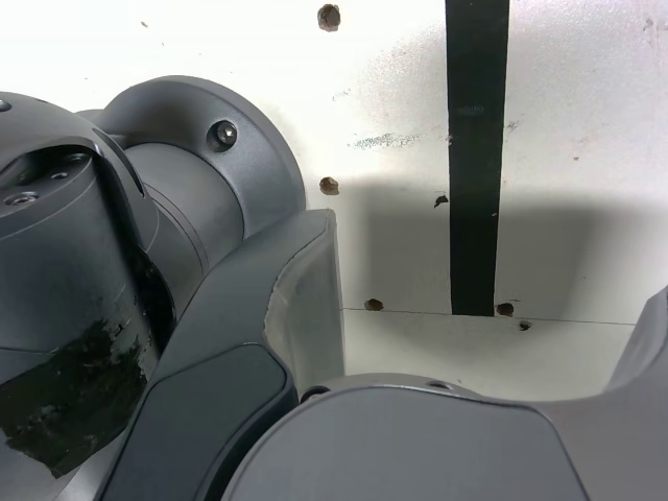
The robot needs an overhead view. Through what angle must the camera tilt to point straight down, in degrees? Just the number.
37
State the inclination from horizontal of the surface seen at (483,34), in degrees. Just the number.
0
